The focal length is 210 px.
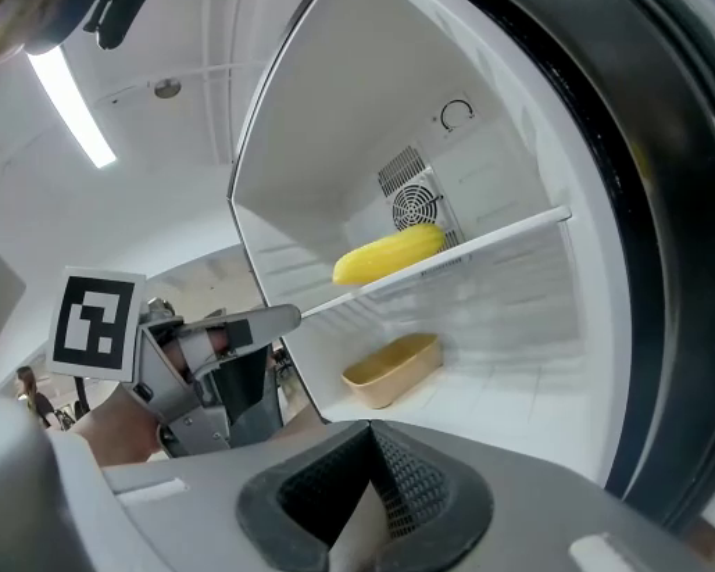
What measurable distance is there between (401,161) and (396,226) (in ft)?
0.36

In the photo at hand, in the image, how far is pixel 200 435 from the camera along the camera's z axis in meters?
0.10

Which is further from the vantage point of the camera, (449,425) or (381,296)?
(381,296)

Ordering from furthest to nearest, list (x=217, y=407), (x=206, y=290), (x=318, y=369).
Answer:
(x=206, y=290), (x=318, y=369), (x=217, y=407)

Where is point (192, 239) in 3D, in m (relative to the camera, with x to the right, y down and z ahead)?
(-1.983, -0.599, 2.195)

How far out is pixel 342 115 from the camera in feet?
0.83

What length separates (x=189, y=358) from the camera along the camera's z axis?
11.7 centimetres

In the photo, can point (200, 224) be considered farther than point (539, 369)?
Yes

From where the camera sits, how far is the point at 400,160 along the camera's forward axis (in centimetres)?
32.5

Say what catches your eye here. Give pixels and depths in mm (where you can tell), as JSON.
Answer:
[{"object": "tan oblong dish", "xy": [390, 368]}, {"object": "white fridge floor", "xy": [508, 399], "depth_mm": 183}]

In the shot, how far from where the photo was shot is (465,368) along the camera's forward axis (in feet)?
0.93

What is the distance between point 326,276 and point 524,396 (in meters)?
0.37

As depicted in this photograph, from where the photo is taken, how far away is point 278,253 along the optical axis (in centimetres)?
36.7

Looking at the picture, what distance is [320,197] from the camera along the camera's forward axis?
17.12 inches

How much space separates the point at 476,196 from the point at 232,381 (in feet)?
1.19

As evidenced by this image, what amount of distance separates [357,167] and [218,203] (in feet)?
9.30

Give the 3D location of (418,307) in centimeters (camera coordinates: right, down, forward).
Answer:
(11.3, 3.9, 37.7)

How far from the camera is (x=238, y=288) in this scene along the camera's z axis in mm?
3581
